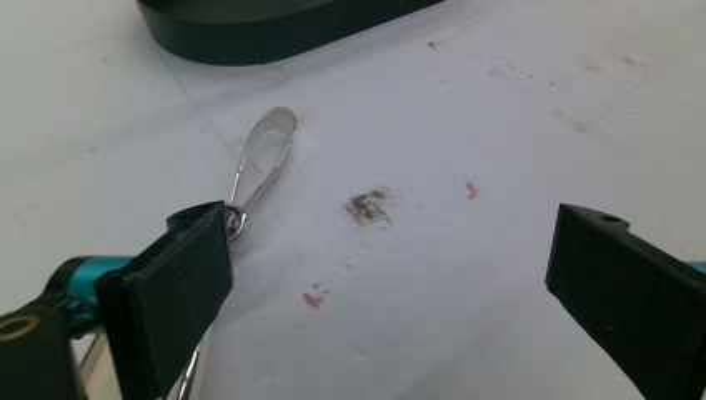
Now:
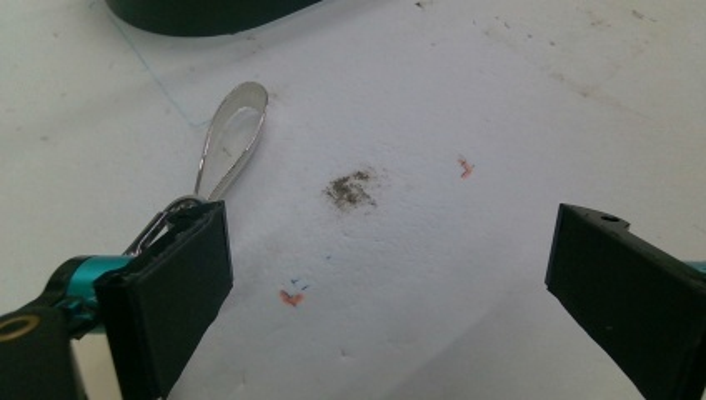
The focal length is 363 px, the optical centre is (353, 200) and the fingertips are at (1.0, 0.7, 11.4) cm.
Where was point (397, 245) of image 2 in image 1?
[409, 258]
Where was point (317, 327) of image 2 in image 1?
[336, 327]
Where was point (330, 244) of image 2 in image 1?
[349, 253]
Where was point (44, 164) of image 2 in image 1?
[92, 173]
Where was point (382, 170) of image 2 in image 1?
[396, 190]
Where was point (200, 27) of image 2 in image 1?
[233, 57]
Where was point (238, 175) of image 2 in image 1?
[267, 189]
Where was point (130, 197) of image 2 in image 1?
[169, 205]
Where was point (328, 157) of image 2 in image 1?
[348, 177]
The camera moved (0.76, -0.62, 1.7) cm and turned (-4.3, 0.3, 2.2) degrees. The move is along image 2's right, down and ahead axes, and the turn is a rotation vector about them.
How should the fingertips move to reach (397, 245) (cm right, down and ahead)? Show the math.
In image 1: (409, 258)
Lens distortion: small
With the camera's turn undone = (409, 258) rotated by (4.3, -0.3, -2.2) degrees = (408, 228)
Shift in y = 228 - 245 = -17 px
Pixels from centre = 228 - 200 = 28 px
Depth = (focal length * move down - pixels from centre * move ahead) / shift = (363 * (-0.62) - 28 * 1.7) / (-17) = (-225.06 - 47.6) / (-17) = -272.66 / (-17) = 16.0 cm
Right of the camera = (x - centre x) * depth / focal length = (397 - 353) * 16.0 / 363 = 1.9 cm
Down from the camera = (y - centre y) * depth / focal length = (245 - 200) * 16.0 / 363 = 2.0 cm
From the fingertips = (right, down, depth) - fingertips = (1.9, 2.0, 16.0) - (1.0, 0.7, 11.4) = (0.9, 1.3, 4.6) cm
Between the fingers? no
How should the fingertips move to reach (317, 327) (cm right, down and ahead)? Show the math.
In image 1: (336, 327)
Lens distortion: small
With the camera's turn undone = (336, 327) rotated by (4.3, -0.3, -2.2) degrees = (339, 298)
Shift in y = 298 - 327 = -29 px
Pixels from centre = 298 - 200 = 98 px
Depth = (focal length * move down - pixels from centre * move ahead) / shift = (363 * (-0.62) - 98 * 1.7) / (-29) = (-225.06 - 166.6) / (-29) = -391.66 / (-29) = 13.5 cm
Right of the camera = (x - centre x) * depth / focal length = (317 - 353) * 13.5 / 363 = -1.3 cm
Down from the camera = (y - centre y) * depth / focal length = (327 - 200) * 13.5 / 363 = 4.7 cm
From the fingertips = (right, down, depth) - fingertips = (-1.3, 4.7, 13.5) - (1.0, 0.7, 11.4) = (-2.3, 4.0, 2.1) cm
Between the fingers? no
